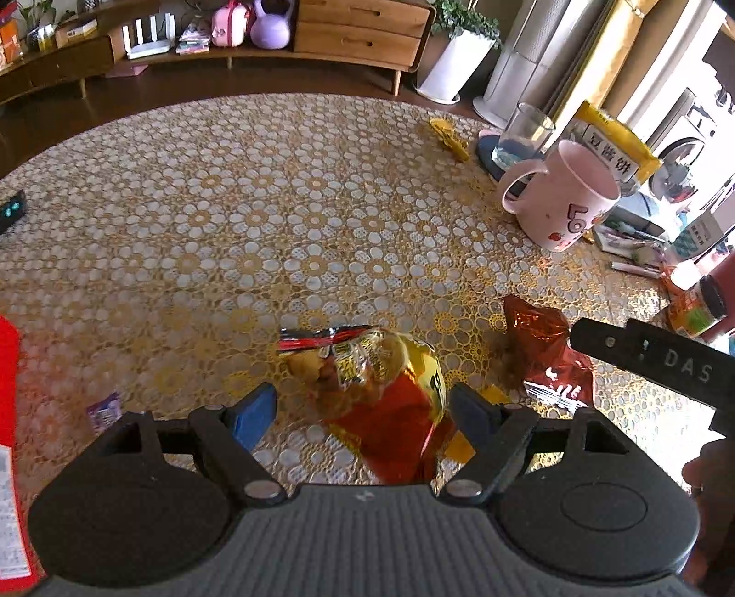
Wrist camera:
[request] Could you check if the surface at (639, 331) is closer to the camera than 4 cm?
[reply] No
[request] Looking at this photo, what's the depth of the surface at (282, 103)? Answer in a sentence.
[reply] It's roughly 35.7 cm from the lens.
[request] What's the camera depth reading for the surface at (545, 433)? Tell me briefly.
[reply] 8.4 cm.
